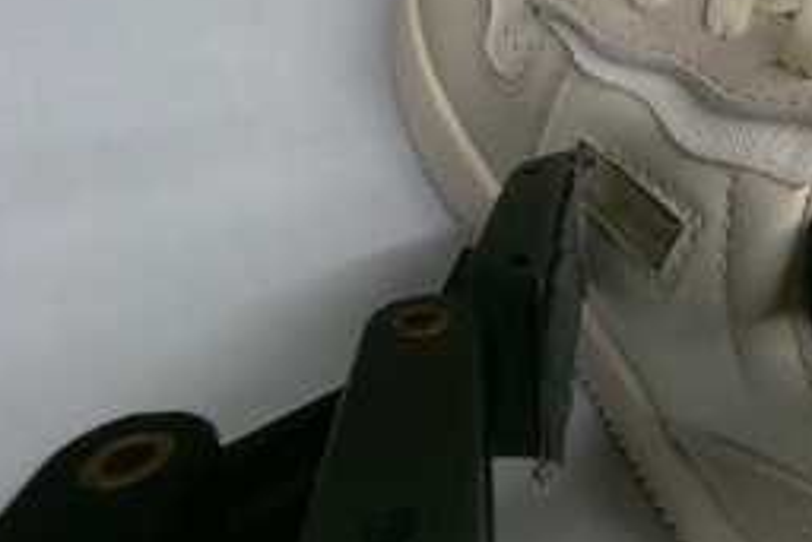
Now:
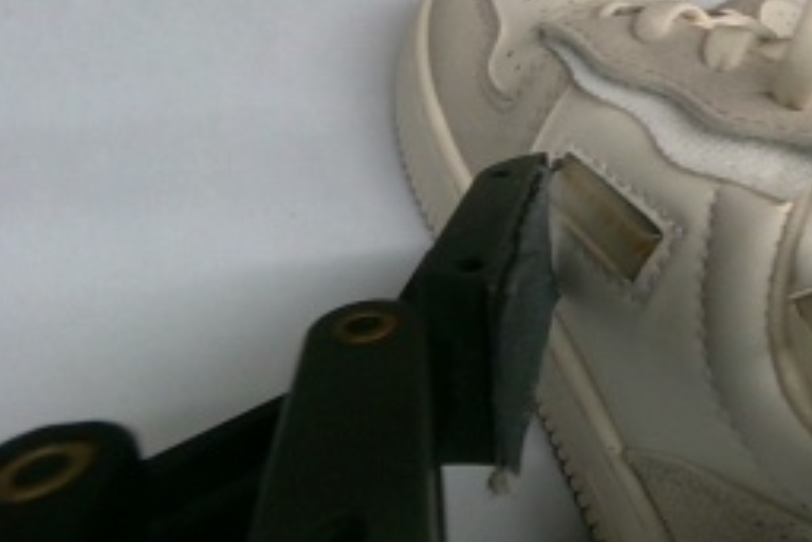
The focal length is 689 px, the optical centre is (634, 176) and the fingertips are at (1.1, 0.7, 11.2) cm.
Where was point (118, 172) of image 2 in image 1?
[151, 167]
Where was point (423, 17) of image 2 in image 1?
out of view
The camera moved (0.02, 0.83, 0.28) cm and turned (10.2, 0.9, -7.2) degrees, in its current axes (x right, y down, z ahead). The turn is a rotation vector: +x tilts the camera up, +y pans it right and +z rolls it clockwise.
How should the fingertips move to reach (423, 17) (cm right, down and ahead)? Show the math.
In image 1: out of view, so can't triangulate
Depth by eye ~ 14.3 cm
Right of the camera = (x - centre x) * depth / focal length = (423 - 634) * 14.3 / 689 = -4.4 cm
Down from the camera = (y - centre y) * depth / focal length = (17 - 176) * 14.3 / 689 = -3.3 cm
From the fingertips = (right, down, depth) - fingertips = (-4.4, -3.3, 14.3) - (1.1, 0.7, 11.2) = (-5.5, -4.0, 3.1) cm
Is that point where the fingertips would close? no
